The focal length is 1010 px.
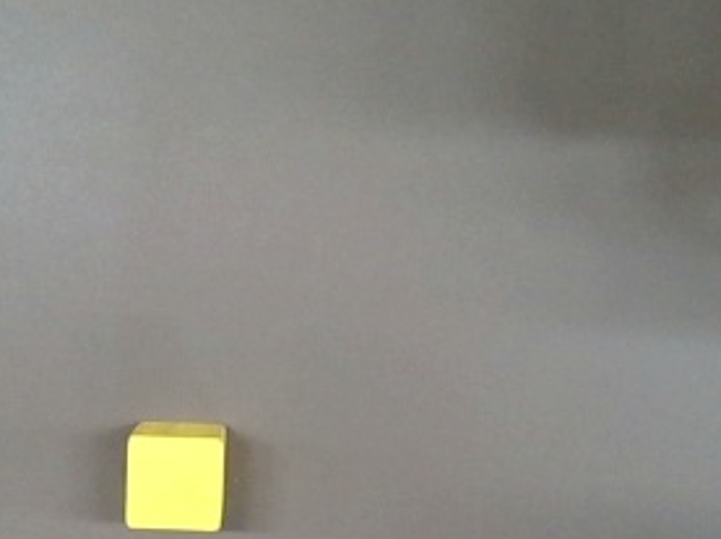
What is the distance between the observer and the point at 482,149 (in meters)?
0.57

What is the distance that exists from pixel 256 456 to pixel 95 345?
110 mm

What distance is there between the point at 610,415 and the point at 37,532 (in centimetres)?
33.0

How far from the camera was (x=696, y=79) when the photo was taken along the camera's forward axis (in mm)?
581

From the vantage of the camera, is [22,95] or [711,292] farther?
[711,292]

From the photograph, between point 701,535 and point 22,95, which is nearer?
point 22,95

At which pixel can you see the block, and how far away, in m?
(175, 477), 0.499 m

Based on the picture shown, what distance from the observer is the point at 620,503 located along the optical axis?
57.8cm

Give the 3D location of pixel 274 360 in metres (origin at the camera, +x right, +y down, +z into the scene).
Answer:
(-0.048, 0.051, 0.559)

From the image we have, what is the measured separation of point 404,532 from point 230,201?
0.687 ft

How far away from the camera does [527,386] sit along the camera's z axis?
57.3cm

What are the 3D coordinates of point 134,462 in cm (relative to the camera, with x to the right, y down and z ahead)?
(-11.5, 9.7, 49.7)

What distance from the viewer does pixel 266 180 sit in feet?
1.83

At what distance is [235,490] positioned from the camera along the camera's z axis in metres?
0.56

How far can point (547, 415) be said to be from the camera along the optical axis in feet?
1.88

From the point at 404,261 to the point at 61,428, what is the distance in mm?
213

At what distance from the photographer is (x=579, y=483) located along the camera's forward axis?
576 millimetres
